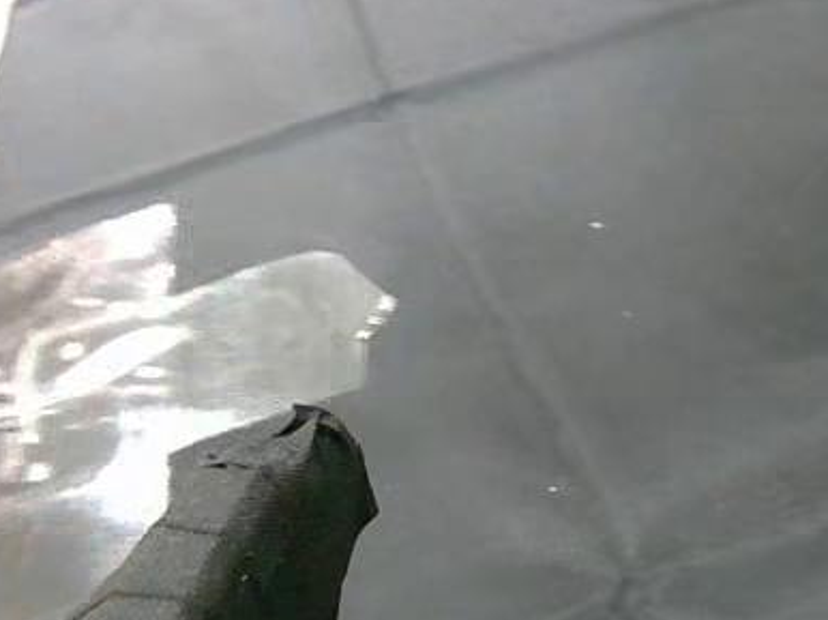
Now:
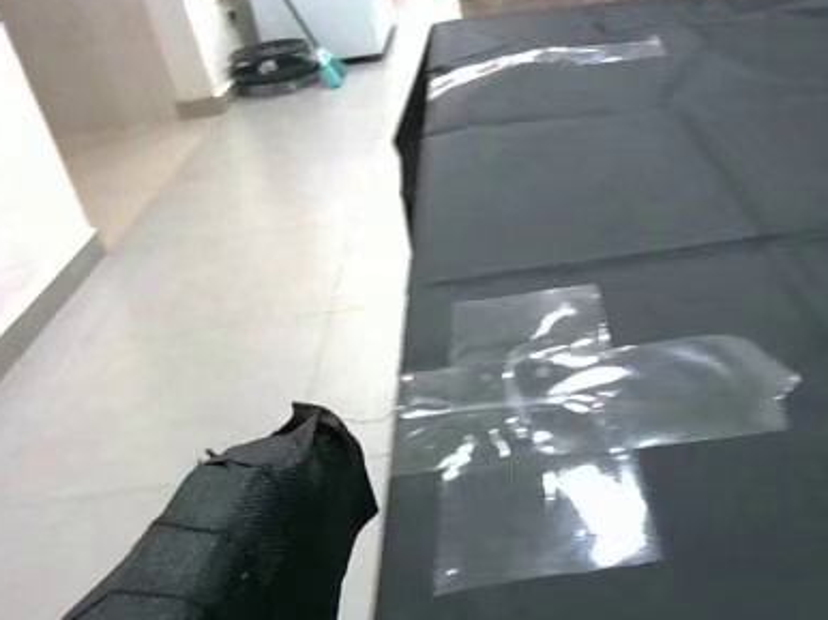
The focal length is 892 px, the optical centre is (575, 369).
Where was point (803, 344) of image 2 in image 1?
[408, 248]
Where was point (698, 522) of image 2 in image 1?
hidden
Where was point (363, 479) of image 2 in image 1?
on the gripper
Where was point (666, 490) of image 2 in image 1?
hidden
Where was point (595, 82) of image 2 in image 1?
out of view
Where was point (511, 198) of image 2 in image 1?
[91, 89]
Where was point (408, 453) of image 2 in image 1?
out of view
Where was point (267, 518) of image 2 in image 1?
on the gripper
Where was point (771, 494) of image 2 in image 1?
hidden
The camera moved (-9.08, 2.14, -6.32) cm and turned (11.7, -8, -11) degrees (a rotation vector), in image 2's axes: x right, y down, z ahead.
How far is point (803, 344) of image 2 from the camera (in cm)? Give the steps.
Match in image 1: (408, 248)
Lens distortion: small
With the camera's turn undone = (408, 248) rotated by (-11.7, 8, 11) degrees = (543, 413)
Parallax in x = 543 - 803 = -260 px
Pixels from centre = 543 - 575 = -32 px
Depth = (focal length * move right - pixels from centre * move ahead) / parallax = (892 * (-9.08) - (-32) * (-6.32)) / (-260) = (-8099.36 - 202.24) / (-260) = -8301.6 / (-260) = 31.9 cm
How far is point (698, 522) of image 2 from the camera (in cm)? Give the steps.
Match in image 1: hidden, so can't triangulate
Estimated depth ≈ 24.7 cm
